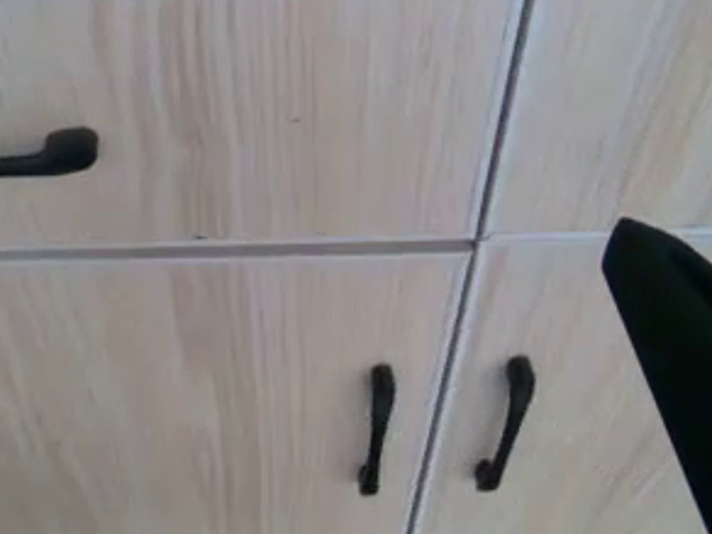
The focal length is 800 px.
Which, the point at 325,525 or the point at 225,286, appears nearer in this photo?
the point at 225,286

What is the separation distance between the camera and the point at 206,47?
0.298 metres

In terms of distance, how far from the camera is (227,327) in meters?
0.413

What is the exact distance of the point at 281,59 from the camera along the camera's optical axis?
305mm

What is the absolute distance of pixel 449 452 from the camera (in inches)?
20.55

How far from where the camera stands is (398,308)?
414mm

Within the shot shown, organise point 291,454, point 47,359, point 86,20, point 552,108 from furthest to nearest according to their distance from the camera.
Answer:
point 291,454
point 47,359
point 552,108
point 86,20

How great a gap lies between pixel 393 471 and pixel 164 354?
7.39 inches

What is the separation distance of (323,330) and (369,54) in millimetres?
162

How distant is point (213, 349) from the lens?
0.426 m

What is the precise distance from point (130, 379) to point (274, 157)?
0.582ft

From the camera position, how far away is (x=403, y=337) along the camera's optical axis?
1.416 feet

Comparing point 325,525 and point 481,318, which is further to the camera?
point 325,525

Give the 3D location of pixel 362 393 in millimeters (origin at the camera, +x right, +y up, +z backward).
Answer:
(2, -74, -467)

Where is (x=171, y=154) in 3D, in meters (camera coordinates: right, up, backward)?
(-0.078, 0.047, -0.332)

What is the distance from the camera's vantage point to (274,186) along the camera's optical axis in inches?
13.76

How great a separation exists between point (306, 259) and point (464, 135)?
0.095 m

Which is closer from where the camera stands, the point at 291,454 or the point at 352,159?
the point at 352,159

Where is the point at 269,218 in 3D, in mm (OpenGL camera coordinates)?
(-40, 22, -364)

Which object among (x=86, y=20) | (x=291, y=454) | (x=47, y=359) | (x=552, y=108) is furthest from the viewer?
(x=291, y=454)

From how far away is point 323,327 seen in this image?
420 mm

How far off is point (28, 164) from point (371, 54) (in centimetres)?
14.3

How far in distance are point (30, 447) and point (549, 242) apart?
337mm
